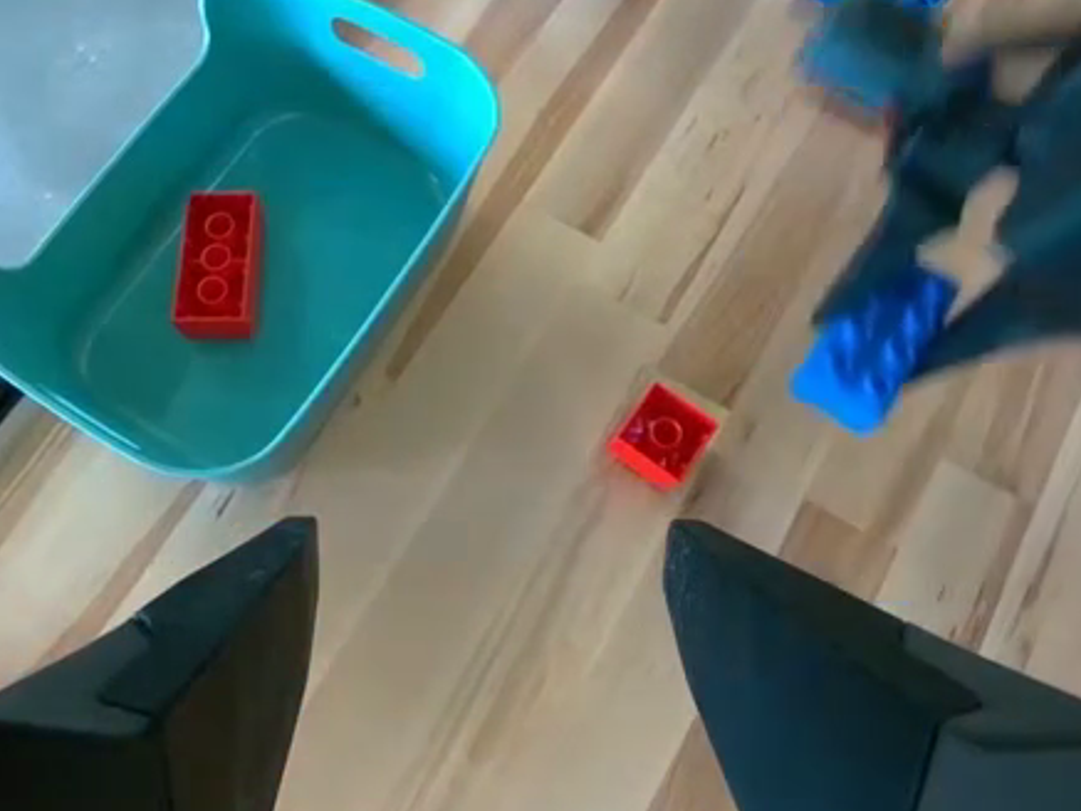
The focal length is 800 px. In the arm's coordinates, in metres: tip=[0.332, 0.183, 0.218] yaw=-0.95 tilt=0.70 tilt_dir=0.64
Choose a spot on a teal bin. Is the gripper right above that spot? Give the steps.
Teal bin: at (315, 127)
Spot straight below the gripper: (471, 659)
Offset right in the image ≈ -0.074 m
Offset up in the image ≈ 0.249 m
Image right, in the arm's axes = (cos(yaw), sin(yaw)) = (cos(-0.95), sin(-0.95)) = (0.582, -0.813)
Image up, in the arm's axes = (-sin(yaw), cos(yaw)) = (0.813, 0.582)
Move = offset right × image right + offset up × image up = -0.074 × (0.582, -0.813) + 0.249 × (0.813, 0.582) = (0.159, 0.205) m
New position = tip + move = (0.332, 0.183) + (0.159, 0.205) = (0.491, 0.388) m
Distance to move = √(0.159² + 0.205²) = 0.259 m
Lined up (within 0.02 m)? 0.259 ≥ 0.02, so no
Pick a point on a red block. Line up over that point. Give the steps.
Red block: at (221, 228)
Spot straight below the gripper: (471, 659)
Offset right in the image ≈ -0.112 m
Offset up in the image ≈ 0.187 m
Image right, in the arm's axes = (cos(yaw), sin(yaw)) = (cos(-0.95), sin(-0.95)) = (0.582, -0.813)
Image up, in the arm's axes = (-sin(yaw), cos(yaw)) = (0.813, 0.582)
Move = offset right × image right + offset up × image up = -0.112 × (0.582, -0.813) + 0.187 × (0.813, 0.582) = (0.087, 0.200) m
New position = tip + move = (0.332, 0.183) + (0.087, 0.200) = (0.419, 0.383) m
Distance to move = √(0.087² + 0.200²) = 0.218 m
Lined up before the move (within 0.02 m)? 0.218 ≥ 0.02, so no
